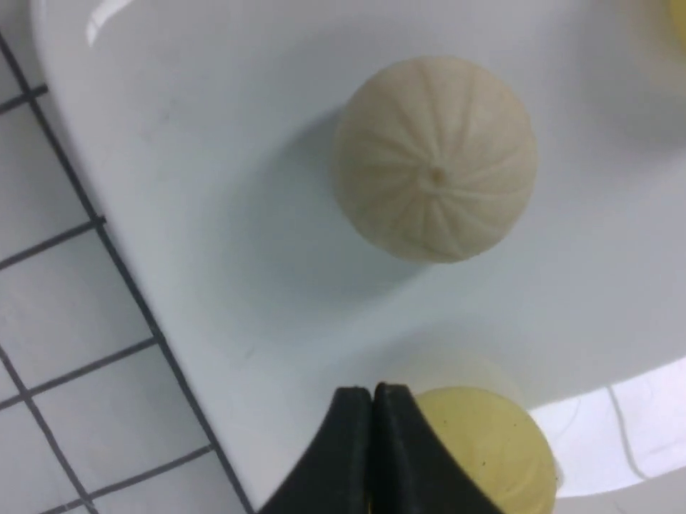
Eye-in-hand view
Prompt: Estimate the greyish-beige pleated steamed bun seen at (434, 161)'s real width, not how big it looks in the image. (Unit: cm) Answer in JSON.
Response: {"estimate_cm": 5.0}

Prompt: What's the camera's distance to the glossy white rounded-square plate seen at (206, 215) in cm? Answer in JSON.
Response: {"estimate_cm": 18.4}

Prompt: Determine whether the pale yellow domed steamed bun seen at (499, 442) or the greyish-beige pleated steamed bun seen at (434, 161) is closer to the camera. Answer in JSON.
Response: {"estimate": "greyish-beige pleated steamed bun"}

